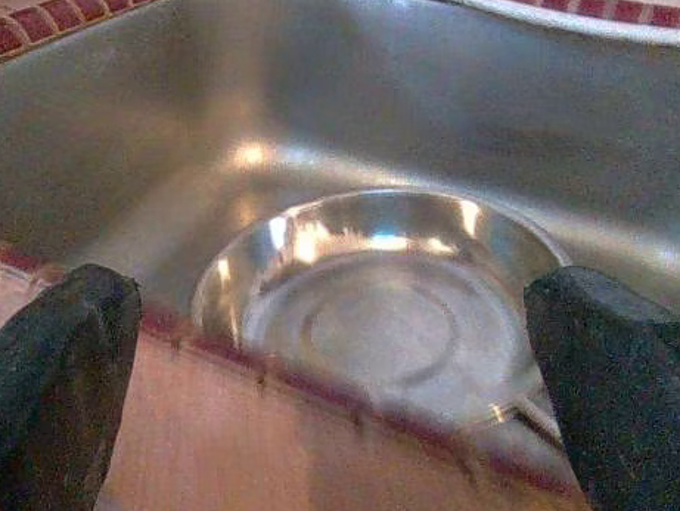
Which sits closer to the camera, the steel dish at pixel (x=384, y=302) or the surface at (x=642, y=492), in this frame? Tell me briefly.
Looks like the surface at (x=642, y=492).

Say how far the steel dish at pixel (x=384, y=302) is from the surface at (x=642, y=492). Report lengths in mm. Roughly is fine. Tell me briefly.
Looks like 211 millimetres.

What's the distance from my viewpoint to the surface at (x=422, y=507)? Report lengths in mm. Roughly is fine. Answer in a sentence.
That's 100 millimetres.

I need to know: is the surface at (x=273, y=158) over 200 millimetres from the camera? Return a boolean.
true

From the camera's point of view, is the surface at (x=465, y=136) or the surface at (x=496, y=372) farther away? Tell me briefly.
The surface at (x=465, y=136), I'd say.

